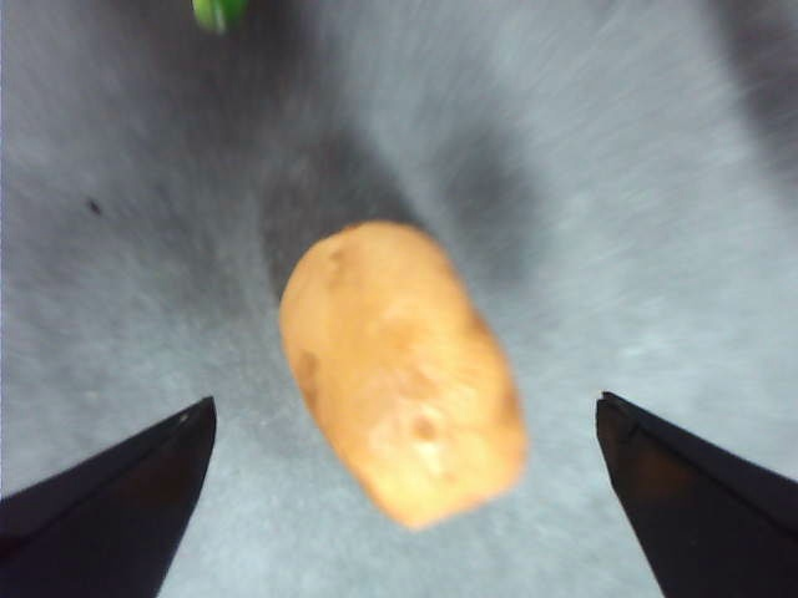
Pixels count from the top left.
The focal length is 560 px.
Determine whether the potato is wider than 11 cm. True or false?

false

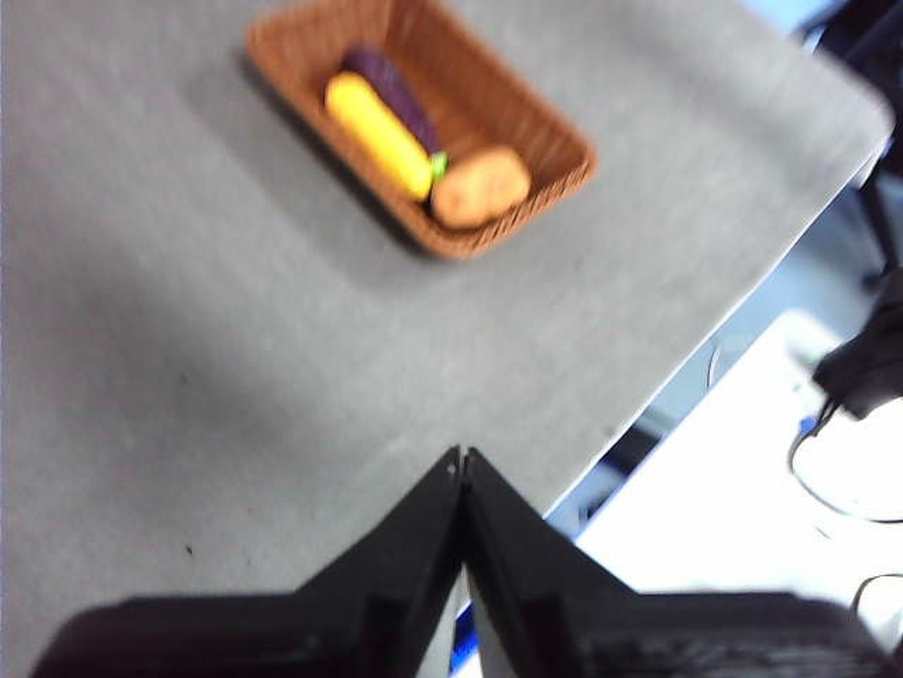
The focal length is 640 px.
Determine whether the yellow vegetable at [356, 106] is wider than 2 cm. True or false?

true

